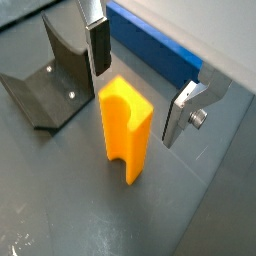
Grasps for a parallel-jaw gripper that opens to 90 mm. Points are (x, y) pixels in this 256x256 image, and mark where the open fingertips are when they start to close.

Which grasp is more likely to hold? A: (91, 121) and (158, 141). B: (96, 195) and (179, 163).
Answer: A

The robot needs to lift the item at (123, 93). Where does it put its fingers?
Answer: [[86, 119], [164, 130]]

